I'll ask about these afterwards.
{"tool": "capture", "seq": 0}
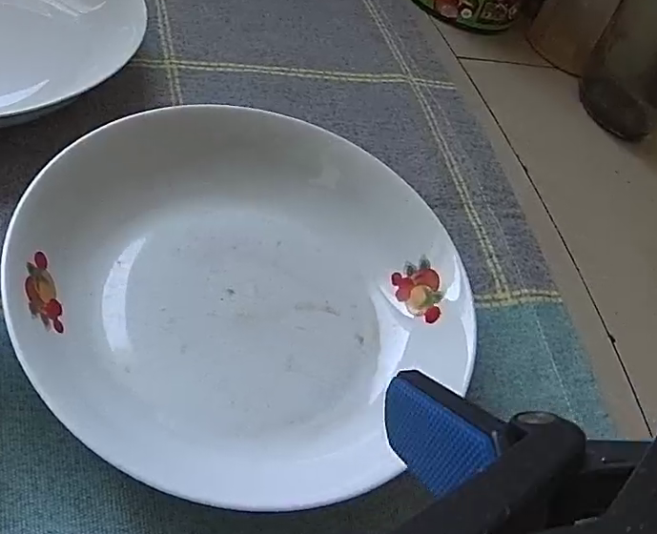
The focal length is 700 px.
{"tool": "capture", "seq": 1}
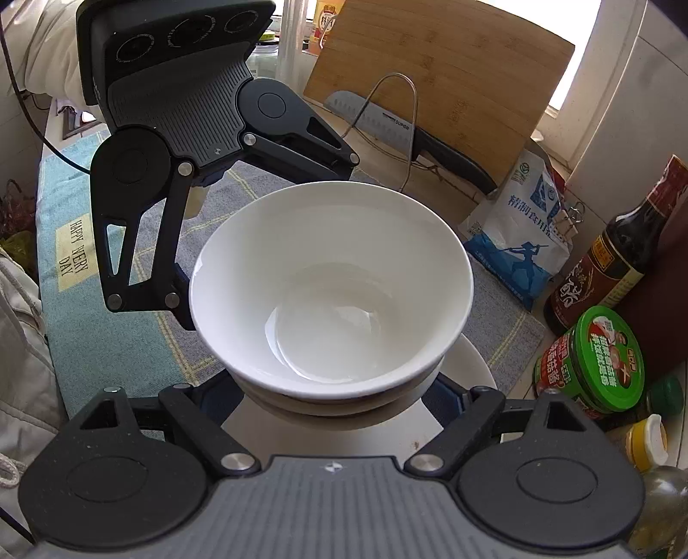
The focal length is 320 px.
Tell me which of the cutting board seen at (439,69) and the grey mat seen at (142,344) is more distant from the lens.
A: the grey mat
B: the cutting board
B
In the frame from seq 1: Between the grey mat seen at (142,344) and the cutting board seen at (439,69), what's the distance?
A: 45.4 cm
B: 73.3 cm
A
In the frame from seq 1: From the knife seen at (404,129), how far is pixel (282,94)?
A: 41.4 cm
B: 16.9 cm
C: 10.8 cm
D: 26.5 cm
D
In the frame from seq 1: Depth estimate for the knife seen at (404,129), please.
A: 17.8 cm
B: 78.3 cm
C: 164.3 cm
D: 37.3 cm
D
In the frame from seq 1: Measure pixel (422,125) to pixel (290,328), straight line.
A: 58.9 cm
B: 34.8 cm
B
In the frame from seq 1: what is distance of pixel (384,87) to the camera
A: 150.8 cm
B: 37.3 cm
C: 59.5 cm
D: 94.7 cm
B
